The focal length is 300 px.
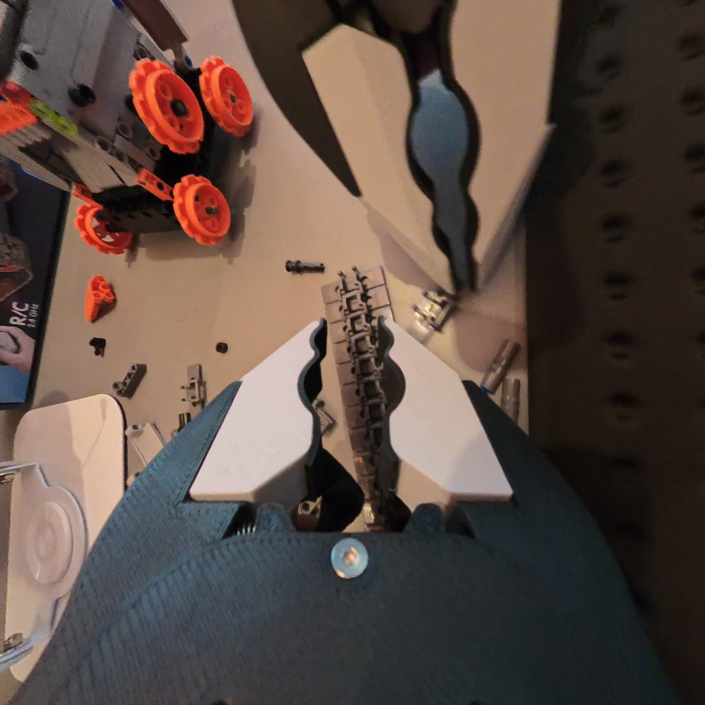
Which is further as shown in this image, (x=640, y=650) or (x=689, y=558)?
(x=689, y=558)

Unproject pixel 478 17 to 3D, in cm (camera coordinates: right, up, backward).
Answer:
(3.1, 8.3, -7.3)

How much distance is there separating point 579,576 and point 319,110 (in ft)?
0.421

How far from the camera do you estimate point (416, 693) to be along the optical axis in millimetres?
37

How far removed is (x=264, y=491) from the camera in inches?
2.50

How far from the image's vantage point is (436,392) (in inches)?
3.52

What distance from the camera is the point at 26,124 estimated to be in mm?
141

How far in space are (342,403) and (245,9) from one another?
0.150 metres

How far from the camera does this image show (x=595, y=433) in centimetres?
10.6

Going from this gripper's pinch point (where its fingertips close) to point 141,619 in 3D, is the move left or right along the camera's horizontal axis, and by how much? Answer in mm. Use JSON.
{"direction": "left", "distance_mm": 31}

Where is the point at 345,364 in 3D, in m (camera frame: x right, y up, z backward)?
(-0.004, -0.007, -0.169)

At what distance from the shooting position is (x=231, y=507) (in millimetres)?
61

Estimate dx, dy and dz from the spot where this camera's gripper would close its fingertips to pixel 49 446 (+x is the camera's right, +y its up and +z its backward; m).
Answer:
(-0.277, -0.101, -0.118)

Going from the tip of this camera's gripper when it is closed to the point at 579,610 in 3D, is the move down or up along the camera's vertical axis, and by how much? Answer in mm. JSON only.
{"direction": "down", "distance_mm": 56}

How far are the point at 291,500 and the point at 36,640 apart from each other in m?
0.341

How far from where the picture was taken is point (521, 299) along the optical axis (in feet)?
0.452

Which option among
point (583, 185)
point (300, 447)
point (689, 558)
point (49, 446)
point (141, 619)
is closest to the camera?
point (141, 619)

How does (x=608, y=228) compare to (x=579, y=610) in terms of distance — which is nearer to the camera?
(x=579, y=610)

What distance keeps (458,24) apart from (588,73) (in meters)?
0.085

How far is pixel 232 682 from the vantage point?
0.123ft

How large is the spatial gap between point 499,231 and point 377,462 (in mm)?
118

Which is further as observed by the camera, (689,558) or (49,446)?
(49,446)

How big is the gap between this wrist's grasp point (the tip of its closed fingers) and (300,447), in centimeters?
8.9

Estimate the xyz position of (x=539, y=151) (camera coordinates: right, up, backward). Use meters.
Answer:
(0.058, 0.062, -0.092)

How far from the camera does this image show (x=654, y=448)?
9.9cm

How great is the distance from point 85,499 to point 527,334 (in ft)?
1.123

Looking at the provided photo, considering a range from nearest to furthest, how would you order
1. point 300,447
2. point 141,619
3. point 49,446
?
point 141,619
point 300,447
point 49,446
